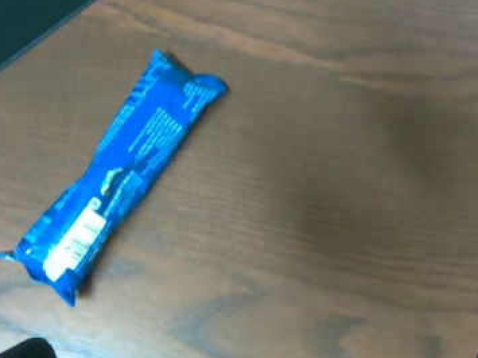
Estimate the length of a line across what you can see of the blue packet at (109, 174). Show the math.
Physical span ~ 16.7 cm
Edge pixels: (35, 279), (184, 69)
Span in pixels = sqrt((184 - 35)**2 + (279 - 69)**2) = 257 px
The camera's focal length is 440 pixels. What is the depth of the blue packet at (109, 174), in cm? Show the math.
Depth = focal length * physical span / span in pixels = 440 * 16.7 / 257 = 28.6 cm
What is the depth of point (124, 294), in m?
0.30
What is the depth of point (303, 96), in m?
0.34
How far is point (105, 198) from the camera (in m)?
0.28
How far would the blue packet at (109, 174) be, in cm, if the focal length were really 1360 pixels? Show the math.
Depth = focal length * physical span / span in pixels = 1360 * 16.7 / 257 = 88.4 cm
